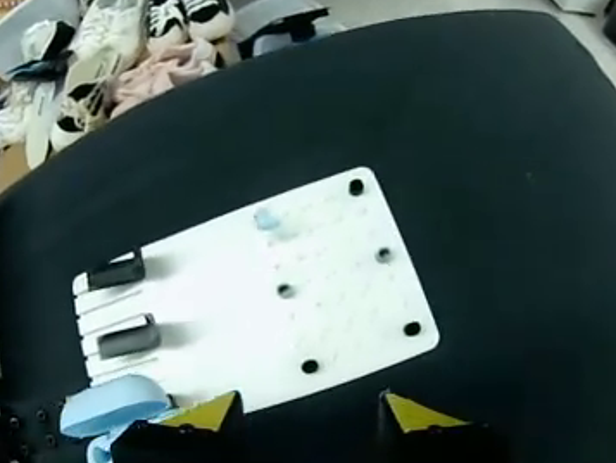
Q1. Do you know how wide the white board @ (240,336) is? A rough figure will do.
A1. roughly 16 centimeters

